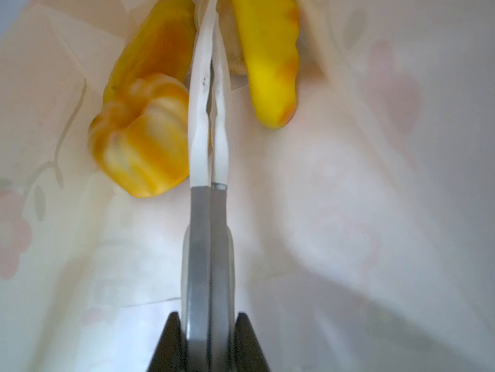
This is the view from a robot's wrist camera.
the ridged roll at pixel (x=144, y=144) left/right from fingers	Left 4.3 cm
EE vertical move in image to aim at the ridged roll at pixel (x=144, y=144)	Up
